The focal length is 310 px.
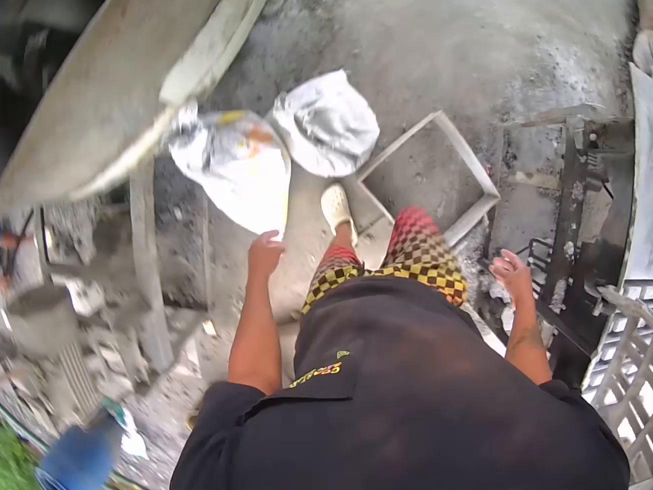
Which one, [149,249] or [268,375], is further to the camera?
[149,249]

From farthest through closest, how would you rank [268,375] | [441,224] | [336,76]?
1. [441,224]
2. [336,76]
3. [268,375]

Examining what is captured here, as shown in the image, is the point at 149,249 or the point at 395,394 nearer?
the point at 395,394

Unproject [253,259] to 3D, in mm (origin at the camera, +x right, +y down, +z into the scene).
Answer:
(-151, 29, 617)

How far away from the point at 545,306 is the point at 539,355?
596mm

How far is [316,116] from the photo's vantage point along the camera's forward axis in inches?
39.36

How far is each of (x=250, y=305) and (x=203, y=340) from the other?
41.76 inches

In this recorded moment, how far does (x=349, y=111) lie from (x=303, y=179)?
33.4 centimetres

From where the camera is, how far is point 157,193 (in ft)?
4.355

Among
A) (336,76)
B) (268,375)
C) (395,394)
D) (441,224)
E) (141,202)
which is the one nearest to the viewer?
(395,394)

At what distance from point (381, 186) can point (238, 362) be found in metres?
1.023

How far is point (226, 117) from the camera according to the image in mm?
898

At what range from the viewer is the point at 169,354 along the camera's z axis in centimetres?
99.9

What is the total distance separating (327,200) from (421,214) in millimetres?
563

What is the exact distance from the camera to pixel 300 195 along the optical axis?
1.253 metres

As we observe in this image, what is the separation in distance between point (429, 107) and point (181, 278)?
1.422 metres

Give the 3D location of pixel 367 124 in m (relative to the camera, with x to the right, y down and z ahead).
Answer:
(0.140, -0.444, 1.058)

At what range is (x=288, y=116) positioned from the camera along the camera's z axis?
91.2 cm

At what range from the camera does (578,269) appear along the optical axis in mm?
770

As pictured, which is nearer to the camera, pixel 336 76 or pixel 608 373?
pixel 608 373

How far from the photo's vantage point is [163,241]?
4.529 ft

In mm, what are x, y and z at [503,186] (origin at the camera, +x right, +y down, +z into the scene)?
(827, -287, 1260)

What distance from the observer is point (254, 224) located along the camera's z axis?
1217 millimetres
